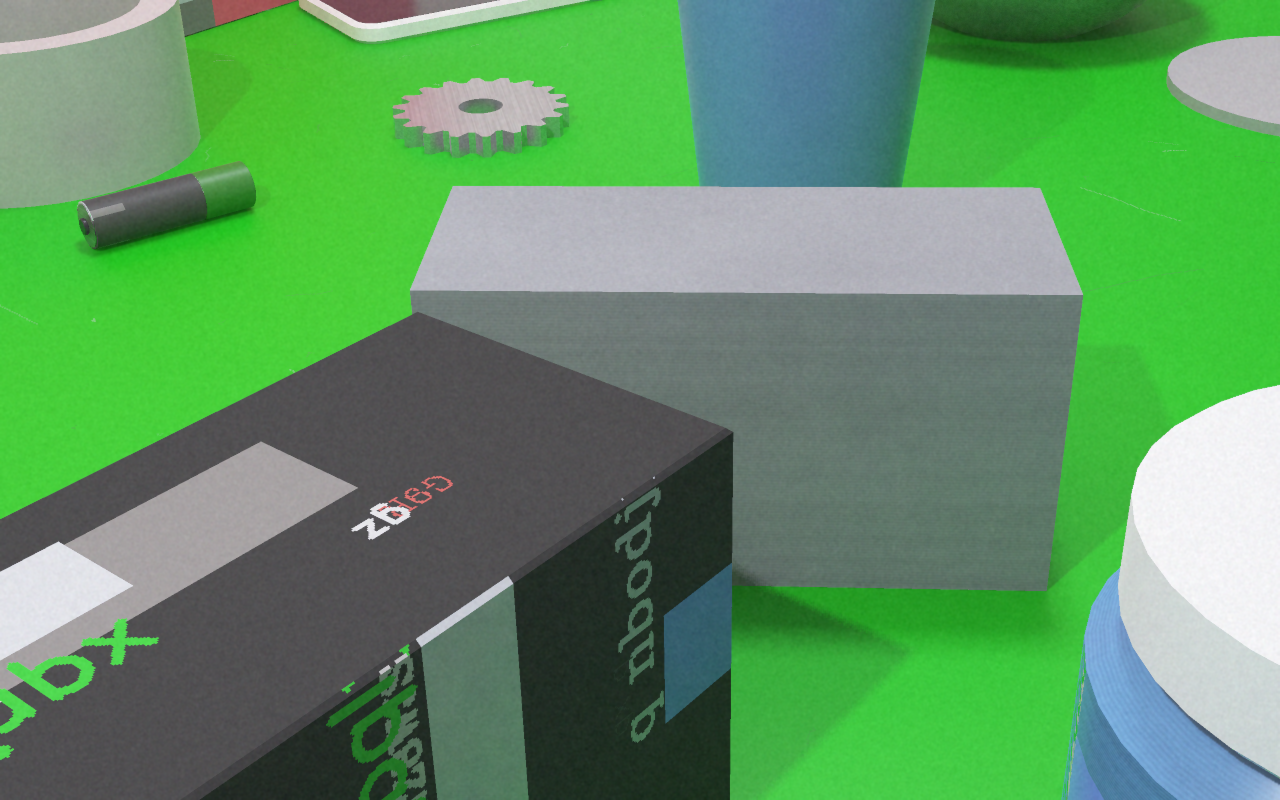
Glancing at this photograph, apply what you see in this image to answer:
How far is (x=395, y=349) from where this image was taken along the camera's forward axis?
0.849ft

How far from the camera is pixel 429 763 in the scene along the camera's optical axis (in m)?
0.202

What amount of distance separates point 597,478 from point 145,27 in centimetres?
34.4

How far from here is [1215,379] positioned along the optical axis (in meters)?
0.397

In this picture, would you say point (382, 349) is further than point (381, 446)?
Yes

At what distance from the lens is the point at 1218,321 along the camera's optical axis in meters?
0.423

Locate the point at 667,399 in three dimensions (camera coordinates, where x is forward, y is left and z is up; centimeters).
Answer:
(30.7, -0.5, 0.0)

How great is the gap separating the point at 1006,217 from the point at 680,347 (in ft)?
0.238

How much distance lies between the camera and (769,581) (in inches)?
12.85

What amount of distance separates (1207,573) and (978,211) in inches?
7.33

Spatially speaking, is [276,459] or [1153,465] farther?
[276,459]

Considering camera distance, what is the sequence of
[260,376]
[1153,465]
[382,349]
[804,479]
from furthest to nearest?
[260,376]
[804,479]
[382,349]
[1153,465]

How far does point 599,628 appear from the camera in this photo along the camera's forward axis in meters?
0.224

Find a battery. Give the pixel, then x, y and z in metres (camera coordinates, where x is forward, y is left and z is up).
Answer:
(166,204), at (0.480, 0.138, 0.057)

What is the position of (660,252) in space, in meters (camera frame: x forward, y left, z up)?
(0.312, -0.004, 0.028)

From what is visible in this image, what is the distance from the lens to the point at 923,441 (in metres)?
0.309

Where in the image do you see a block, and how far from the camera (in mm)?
(809, 354), 301 mm

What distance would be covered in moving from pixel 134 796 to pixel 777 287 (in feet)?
0.524

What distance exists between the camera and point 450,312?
301 mm
